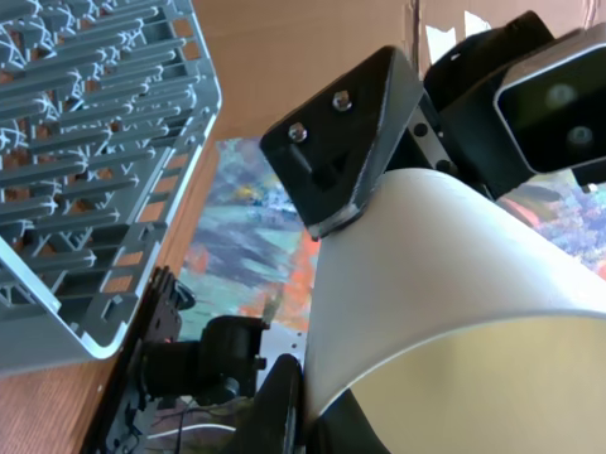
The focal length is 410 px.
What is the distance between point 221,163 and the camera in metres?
0.925

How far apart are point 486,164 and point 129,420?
43.8 centimetres

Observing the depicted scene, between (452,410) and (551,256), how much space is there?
0.210ft

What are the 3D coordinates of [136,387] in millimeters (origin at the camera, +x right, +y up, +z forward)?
(-184, -179, 453)

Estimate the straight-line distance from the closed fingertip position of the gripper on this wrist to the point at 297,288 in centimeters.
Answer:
106.2

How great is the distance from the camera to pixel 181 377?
0.448 meters

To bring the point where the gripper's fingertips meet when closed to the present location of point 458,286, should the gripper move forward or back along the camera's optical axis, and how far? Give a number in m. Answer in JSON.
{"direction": "back", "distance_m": 0.021}

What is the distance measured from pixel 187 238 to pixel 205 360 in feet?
0.982

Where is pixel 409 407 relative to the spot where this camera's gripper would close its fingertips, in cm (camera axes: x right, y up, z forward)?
(3.3, -2.2, 3.0)

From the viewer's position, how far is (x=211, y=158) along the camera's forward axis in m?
0.851

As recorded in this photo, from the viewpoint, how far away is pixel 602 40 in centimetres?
13.7

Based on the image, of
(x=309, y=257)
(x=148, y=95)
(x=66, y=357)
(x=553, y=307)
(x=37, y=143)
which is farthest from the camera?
(x=309, y=257)

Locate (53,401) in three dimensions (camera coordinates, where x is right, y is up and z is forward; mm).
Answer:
(-227, -159, 371)

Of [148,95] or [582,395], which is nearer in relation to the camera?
[582,395]

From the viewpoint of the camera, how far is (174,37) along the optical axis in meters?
0.600

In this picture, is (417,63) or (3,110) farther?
(417,63)

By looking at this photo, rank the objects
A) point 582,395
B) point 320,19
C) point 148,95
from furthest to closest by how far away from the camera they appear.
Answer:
point 320,19, point 148,95, point 582,395

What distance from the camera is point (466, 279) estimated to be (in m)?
0.075

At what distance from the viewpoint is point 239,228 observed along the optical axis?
1.036m

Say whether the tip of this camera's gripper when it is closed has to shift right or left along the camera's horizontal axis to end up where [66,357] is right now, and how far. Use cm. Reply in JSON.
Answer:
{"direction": "left", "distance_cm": 16.9}

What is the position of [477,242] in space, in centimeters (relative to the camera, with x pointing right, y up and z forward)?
(3.7, -0.3, 8.5)

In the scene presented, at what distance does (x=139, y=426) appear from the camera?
0.449m

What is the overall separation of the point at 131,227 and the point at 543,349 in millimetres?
387

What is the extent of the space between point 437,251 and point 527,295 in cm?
2.1

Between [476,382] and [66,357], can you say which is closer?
[476,382]

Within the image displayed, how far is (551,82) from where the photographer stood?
5.87 inches

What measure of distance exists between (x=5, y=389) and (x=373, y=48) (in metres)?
0.726
